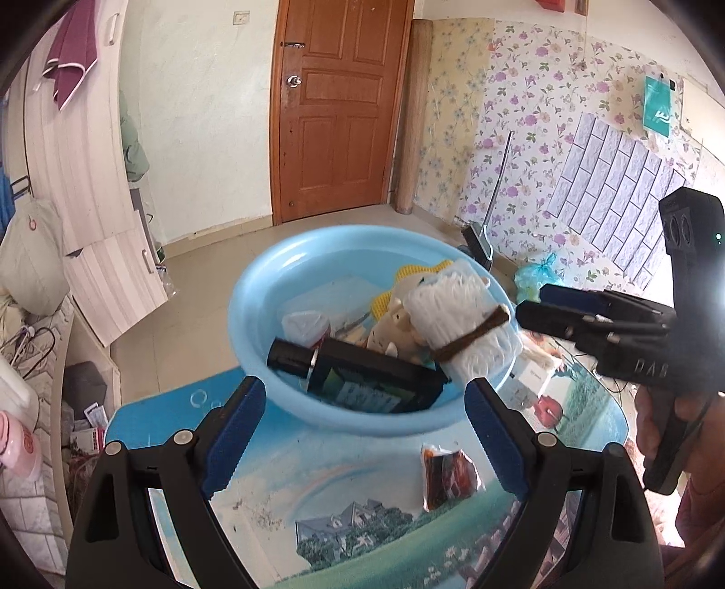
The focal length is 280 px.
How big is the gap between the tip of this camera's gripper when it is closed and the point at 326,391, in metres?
0.067

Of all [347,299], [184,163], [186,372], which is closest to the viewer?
[347,299]

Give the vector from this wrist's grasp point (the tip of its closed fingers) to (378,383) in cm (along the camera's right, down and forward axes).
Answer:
(0.9, 1.7, 4.5)

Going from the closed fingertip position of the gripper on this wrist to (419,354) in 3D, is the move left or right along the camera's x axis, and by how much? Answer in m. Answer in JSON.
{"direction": "right", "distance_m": 0.039}

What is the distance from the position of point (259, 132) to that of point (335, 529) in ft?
5.180

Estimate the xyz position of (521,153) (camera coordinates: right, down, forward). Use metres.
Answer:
(0.808, -0.772, 1.118)

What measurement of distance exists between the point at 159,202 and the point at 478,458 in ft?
5.229

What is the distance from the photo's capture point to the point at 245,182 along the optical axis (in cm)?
133.2

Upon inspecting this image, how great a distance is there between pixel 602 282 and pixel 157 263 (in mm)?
2171

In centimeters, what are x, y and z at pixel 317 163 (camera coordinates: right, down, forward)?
(-27.9, -84.1, 150.7)

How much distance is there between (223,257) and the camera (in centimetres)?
132.6

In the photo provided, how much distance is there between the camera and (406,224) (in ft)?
5.853

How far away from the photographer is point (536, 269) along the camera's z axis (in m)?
1.157

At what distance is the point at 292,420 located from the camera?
23.3cm

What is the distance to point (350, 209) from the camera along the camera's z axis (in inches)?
73.64

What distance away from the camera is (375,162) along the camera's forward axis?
1732 mm

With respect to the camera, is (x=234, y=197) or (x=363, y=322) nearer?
(x=363, y=322)

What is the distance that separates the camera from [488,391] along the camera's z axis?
9.4 centimetres

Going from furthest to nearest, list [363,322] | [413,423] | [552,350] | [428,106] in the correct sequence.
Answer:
[428,106] > [552,350] > [363,322] > [413,423]

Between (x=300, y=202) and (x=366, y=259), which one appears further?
(x=300, y=202)

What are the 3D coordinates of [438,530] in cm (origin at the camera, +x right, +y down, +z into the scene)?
(6.0, 18.1, 16.2)

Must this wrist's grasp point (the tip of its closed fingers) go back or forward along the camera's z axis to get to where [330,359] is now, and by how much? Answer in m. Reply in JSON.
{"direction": "forward", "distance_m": 0.039}

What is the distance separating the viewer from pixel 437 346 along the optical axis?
16.7 centimetres

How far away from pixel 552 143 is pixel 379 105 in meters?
1.067

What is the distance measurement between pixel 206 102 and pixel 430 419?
59.47 inches

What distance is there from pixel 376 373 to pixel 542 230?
1.426 m

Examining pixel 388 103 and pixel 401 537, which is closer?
pixel 401 537
